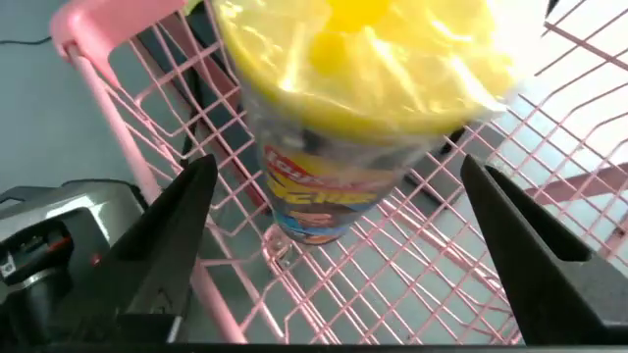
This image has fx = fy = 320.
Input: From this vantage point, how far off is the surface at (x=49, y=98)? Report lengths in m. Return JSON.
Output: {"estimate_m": 1.034}
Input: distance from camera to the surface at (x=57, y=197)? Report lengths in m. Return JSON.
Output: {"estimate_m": 0.667}
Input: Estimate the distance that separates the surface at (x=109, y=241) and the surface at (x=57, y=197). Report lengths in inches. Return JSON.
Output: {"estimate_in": 5.9}
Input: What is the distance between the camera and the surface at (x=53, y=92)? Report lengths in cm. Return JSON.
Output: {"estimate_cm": 104.1}
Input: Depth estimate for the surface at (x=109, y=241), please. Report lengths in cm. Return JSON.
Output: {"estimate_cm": 64.7}
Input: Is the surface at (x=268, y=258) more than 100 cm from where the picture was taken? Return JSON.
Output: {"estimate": false}
